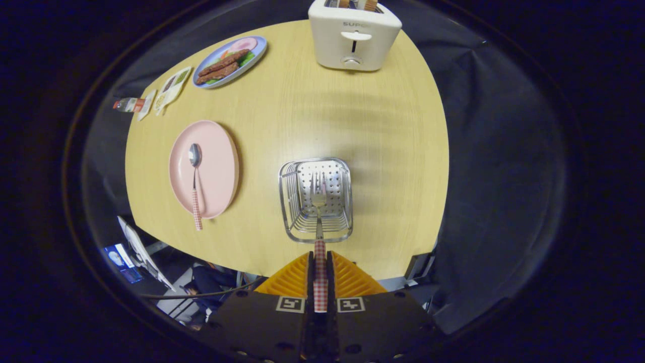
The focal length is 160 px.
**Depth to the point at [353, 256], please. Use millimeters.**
277 millimeters

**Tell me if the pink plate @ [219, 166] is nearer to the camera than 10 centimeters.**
no

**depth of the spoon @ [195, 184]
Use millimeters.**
250 millimeters

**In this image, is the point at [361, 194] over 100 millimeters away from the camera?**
yes

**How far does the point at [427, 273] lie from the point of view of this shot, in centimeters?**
26.9 centimeters

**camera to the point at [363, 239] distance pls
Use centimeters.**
27.1 centimeters

